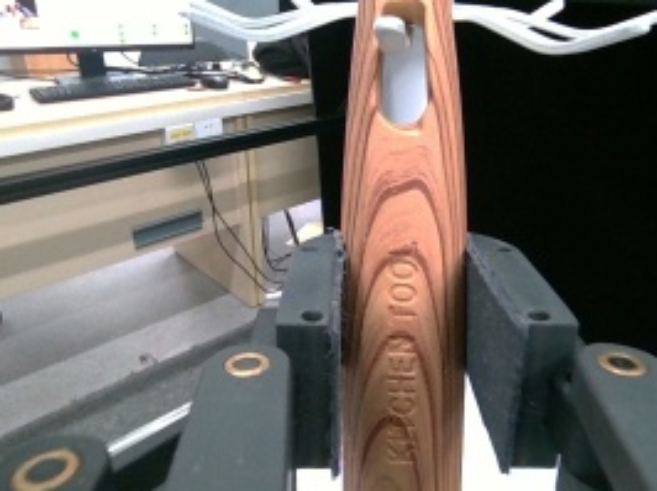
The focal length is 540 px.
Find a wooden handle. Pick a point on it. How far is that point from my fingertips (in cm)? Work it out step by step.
Where the fingertips would meet: pixel (391, 285), depth: about 11.4 cm
Wooden handle: pixel (406, 169), depth: about 9.9 cm
Forward = object depth - fingertip depth = 9.9 - 11.4 = -1.5 cm
Right of the fingertips: about 0.1 cm
Down from the fingertips: about -2.2 cm
Distance = sqrt(forward^2 + right^2 + down^2) = sqrt((-1.5)^2 + 0.1^2 + (-2.2)^2) = 2.7 cm
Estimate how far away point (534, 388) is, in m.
0.08
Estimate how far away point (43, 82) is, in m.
1.53
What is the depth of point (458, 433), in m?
0.11
